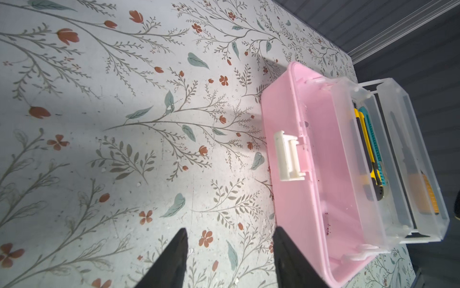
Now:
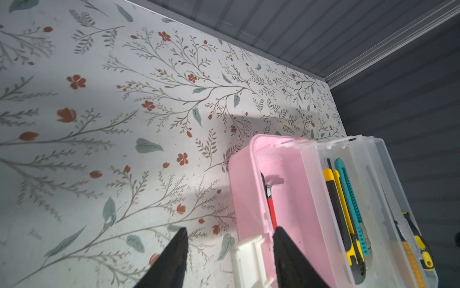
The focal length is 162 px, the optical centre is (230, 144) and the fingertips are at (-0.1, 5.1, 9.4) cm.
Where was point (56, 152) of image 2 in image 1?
[130, 42]
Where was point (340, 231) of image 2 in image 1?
[365, 155]
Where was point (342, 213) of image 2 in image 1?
[366, 145]
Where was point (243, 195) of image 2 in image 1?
[277, 116]
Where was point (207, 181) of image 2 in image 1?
[243, 105]
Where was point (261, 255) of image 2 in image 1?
[296, 152]
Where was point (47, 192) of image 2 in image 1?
[125, 71]
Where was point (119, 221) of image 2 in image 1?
[177, 111]
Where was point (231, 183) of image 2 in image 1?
[263, 113]
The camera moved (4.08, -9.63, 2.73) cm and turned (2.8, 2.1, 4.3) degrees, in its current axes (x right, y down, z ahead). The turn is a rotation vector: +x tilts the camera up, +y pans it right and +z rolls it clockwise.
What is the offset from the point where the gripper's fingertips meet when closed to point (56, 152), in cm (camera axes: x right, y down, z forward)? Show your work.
In image 1: (130, 42)
Lens distortion: small, but non-square pixels can throw off triangulation
Estimated depth ≈ 15.6 cm
Right of the camera ≈ -16.9 cm
Down from the camera ≈ 0.7 cm
From the fingertips = (right, down, depth) − fingertips = (-16.9, 0.7, 15.6) − (-0.1, 5.1, 9.4) = (-16.8, -4.4, 6.2) cm
Between the fingers? no
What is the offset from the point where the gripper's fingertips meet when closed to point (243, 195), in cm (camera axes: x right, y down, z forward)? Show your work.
In image 1: (277, 116)
Lens distortion: small, but non-square pixels can throw off triangulation
Estimated depth ≈ 21.7 cm
Right of the camera ≈ 1.8 cm
Down from the camera ≈ 6.4 cm
From the fingertips = (right, down, depth) − fingertips = (1.8, 6.4, 21.7) − (-0.1, 5.1, 9.4) = (1.9, 1.3, 12.3) cm
Between the fingers? no
